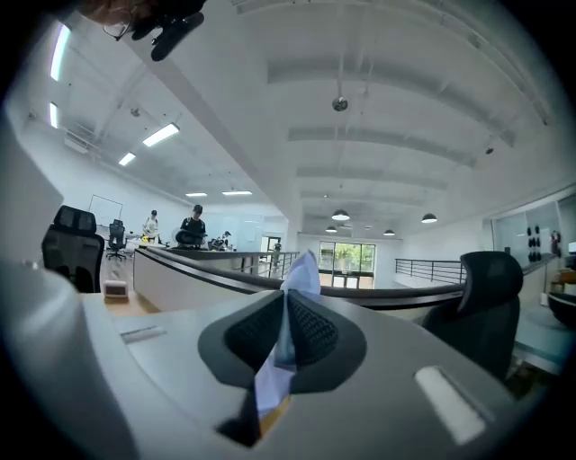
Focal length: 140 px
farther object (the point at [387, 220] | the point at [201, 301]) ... point at [387, 220]
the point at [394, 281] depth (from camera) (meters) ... 5.2
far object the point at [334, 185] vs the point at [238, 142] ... point at [334, 185]
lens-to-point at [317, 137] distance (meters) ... 2.8
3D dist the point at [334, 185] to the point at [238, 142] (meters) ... 4.1
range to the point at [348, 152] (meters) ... 3.2
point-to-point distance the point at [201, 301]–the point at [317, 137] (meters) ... 3.4
